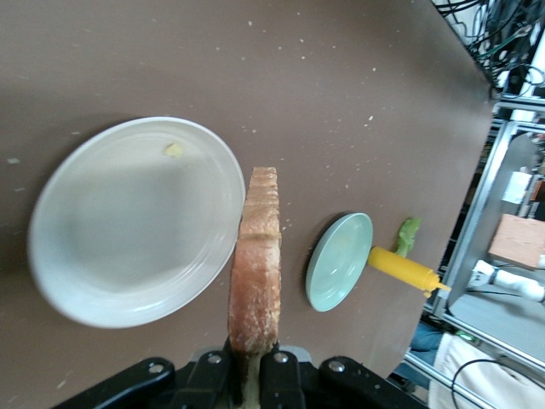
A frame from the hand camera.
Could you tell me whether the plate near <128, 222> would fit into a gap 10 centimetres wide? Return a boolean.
false
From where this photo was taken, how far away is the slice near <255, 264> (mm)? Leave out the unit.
114
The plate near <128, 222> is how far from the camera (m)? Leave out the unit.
0.289
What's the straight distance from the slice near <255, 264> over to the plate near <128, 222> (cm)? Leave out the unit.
21.3
